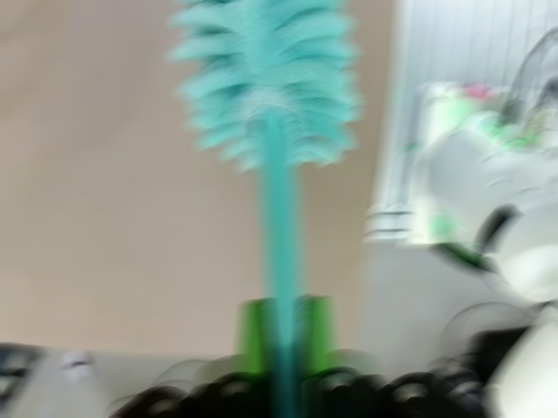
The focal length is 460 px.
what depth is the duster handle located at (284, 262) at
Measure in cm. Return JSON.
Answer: {"value_cm": 13}
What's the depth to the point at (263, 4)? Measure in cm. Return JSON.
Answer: {"value_cm": 13}
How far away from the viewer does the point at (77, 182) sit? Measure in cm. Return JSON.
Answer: {"value_cm": 45}
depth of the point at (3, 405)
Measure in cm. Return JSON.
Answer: {"value_cm": 146}
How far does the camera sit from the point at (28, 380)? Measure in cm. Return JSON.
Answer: {"value_cm": 180}
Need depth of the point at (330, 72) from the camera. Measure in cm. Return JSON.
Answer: {"value_cm": 14}
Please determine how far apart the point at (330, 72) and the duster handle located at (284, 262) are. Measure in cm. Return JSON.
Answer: {"value_cm": 6}
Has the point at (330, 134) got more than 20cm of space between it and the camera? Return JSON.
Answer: {"value": false}
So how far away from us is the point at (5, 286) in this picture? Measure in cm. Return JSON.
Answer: {"value_cm": 51}
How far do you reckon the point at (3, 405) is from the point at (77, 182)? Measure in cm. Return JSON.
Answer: {"value_cm": 154}
